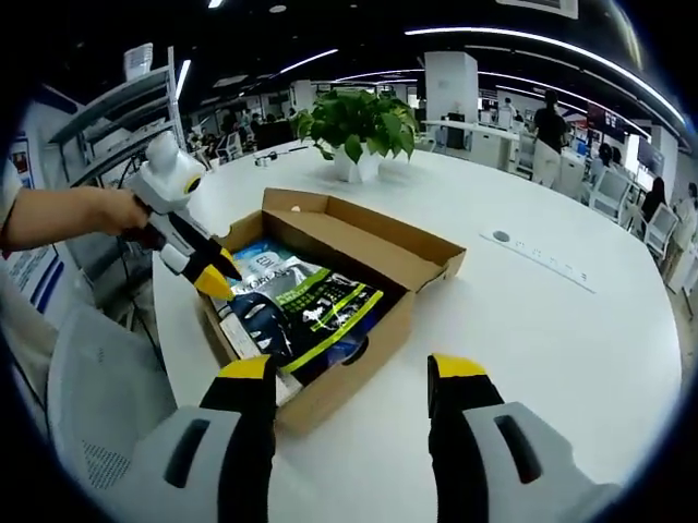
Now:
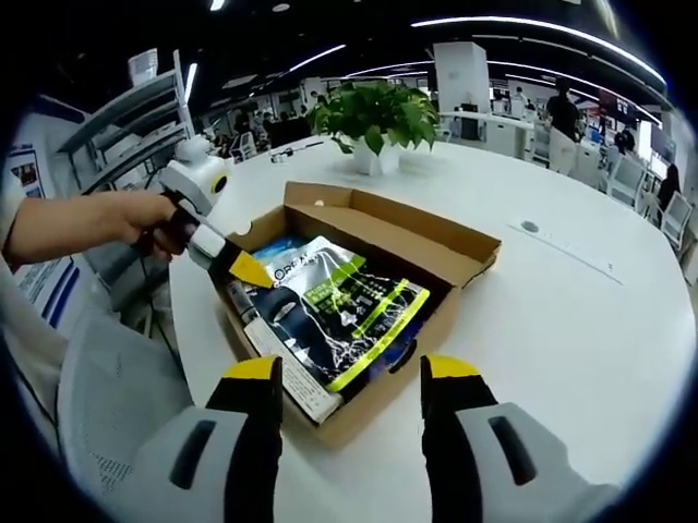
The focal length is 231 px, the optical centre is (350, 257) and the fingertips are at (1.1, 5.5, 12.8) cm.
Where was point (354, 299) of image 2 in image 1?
[316, 301]
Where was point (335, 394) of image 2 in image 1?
[296, 383]
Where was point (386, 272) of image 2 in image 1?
[348, 277]
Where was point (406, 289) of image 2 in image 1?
[362, 292]
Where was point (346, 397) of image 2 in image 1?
[304, 384]
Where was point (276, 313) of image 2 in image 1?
[247, 311]
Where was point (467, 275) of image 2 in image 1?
[422, 280]
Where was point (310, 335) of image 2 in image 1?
[273, 328]
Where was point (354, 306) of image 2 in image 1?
[315, 307]
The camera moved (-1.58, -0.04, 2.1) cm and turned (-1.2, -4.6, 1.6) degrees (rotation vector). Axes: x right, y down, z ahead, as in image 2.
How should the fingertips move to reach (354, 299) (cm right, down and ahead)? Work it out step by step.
Match in image 1: (316, 301)
Lens distortion: too large to triangulate
Estimated depth ≈ 20.2 cm
Right of the camera = (x − centre x) × depth ÷ focal length = (354 − 350) × 20.2 ÷ 231 = 0.3 cm
Down from the camera = (y − centre y) × depth ÷ focal length = (299 − 257) × 20.2 ÷ 231 = 3.7 cm
From the fingertips = (right, down, depth) − fingertips = (0.3, 3.7, 20.2) − (1.1, 5.5, 12.8) = (-0.8, -1.8, 7.4) cm
Between the fingers? no
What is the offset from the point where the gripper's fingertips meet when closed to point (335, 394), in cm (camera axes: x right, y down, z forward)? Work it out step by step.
Match in image 1: (296, 383)
Lens distortion: significant, but it mostly cancels in the depth
Without the rotation = (296, 383) rotated by (1.2, 4.6, -1.6) degrees = (319, 376)
Shift in y = 376 − 394 = -18 px
Pixels from centre = 376 − 257 = 119 px
Depth = (focal length × move down − pixels from centre × move ahead) ÷ shift = (231 × (-0.04) − 119 × 2.1) ÷ (-18) = (-9.24 − 249.9) ÷ (-18) = -259.14 ÷ (-18) = 14.4 cm
Right of the camera ≈ -1.1 cm
Down from the camera ≈ 9.9 cm
From the fingertips = (right, down, depth) − fingertips = (-1.1, 9.9, 14.4) − (1.1, 5.5, 12.8) = (-2.2, 4.4, 1.6) cm
Between the fingers? no
